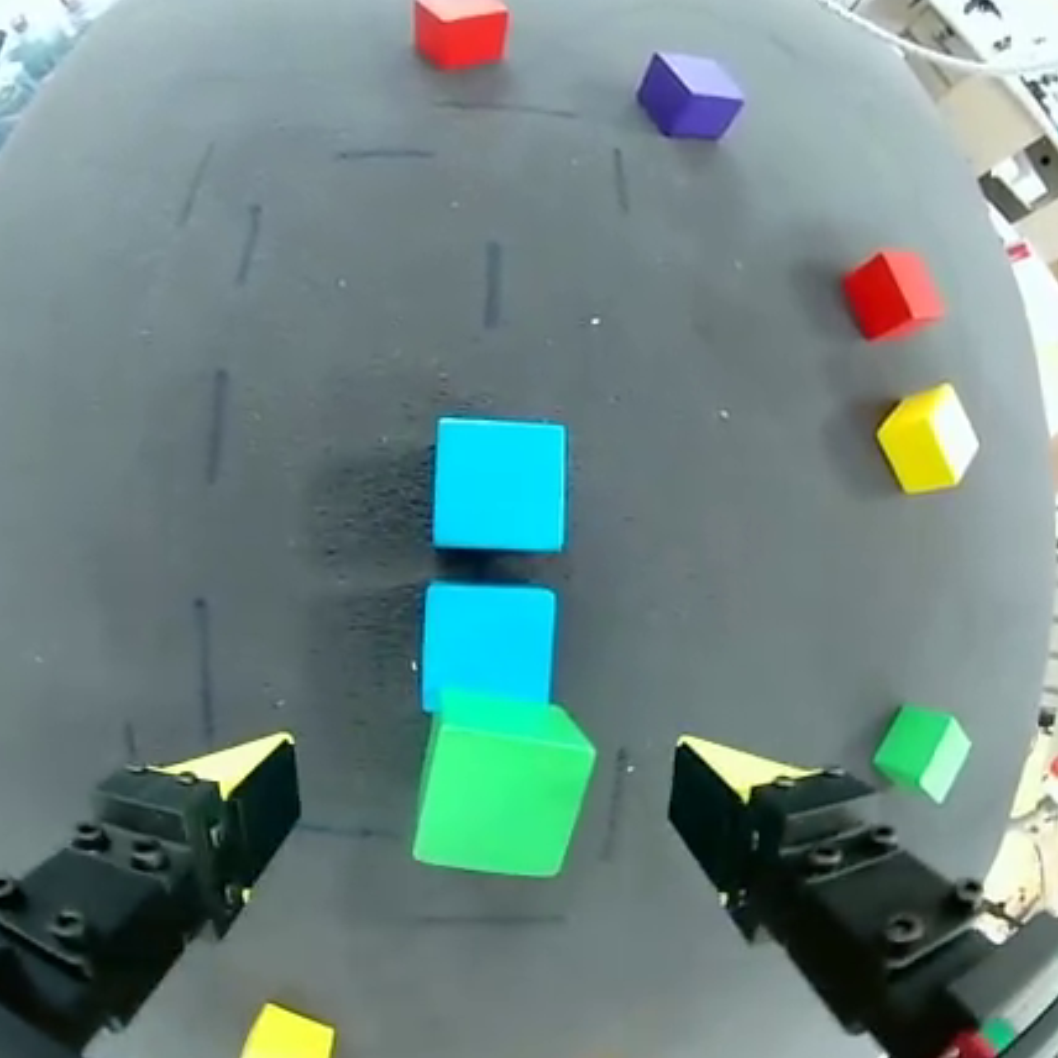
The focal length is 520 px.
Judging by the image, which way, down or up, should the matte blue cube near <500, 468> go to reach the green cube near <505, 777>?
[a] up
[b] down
b
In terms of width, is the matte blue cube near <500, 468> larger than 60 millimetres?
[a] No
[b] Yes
a
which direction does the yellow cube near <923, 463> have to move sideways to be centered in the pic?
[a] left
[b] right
a
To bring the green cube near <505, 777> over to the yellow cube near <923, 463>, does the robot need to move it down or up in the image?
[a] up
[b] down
a
